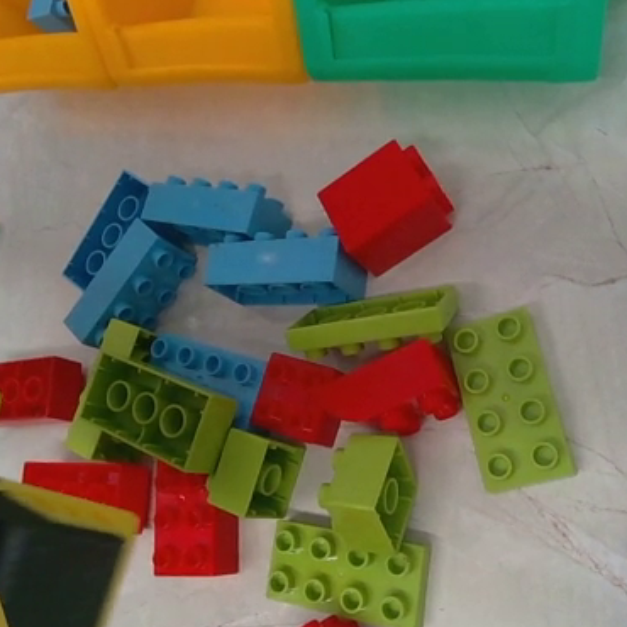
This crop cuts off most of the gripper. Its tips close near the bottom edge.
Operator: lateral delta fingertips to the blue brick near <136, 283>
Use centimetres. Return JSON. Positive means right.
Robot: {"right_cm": -9}
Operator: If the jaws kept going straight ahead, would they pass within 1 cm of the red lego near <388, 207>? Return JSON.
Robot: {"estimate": false}
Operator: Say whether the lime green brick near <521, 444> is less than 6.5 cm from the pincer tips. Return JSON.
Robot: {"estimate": false}
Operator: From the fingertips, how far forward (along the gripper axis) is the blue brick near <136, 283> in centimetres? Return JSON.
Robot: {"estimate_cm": 23}
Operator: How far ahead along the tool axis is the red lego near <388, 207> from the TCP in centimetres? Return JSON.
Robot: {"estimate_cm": 19}
